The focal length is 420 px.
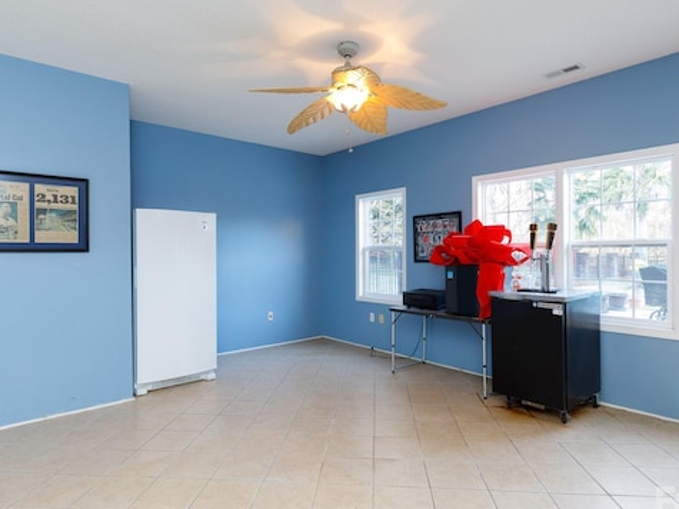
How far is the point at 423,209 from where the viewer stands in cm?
481

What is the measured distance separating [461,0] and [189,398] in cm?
359

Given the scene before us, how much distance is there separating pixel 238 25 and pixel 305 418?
9.00 ft

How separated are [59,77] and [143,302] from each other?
6.23 ft

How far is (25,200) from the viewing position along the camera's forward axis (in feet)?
10.4

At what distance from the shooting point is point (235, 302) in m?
5.32

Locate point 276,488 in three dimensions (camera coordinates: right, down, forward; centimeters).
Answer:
(-33, 124, 222)

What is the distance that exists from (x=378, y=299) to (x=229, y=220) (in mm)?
2119

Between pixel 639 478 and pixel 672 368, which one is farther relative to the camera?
pixel 672 368

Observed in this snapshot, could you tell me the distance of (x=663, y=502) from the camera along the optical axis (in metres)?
2.02

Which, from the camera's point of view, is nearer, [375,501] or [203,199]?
[375,501]

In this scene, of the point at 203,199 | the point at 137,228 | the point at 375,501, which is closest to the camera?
the point at 375,501

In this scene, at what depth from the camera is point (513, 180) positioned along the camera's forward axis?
4.03m

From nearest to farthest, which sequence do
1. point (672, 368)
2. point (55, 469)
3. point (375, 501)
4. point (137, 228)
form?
point (375, 501) < point (55, 469) < point (672, 368) < point (137, 228)

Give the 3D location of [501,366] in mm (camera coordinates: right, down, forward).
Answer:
(1312, 912, 3384)

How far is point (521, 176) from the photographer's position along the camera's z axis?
12.9 ft

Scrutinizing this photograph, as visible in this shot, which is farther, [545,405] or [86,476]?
[545,405]

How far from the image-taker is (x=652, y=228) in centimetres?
319

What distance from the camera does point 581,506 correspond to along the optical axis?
6.56 ft

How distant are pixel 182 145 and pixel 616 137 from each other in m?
4.32

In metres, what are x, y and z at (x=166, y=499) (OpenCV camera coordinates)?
(-0.88, 1.25, 2.13)

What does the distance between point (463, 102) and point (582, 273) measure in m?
1.89

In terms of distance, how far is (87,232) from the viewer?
135 inches
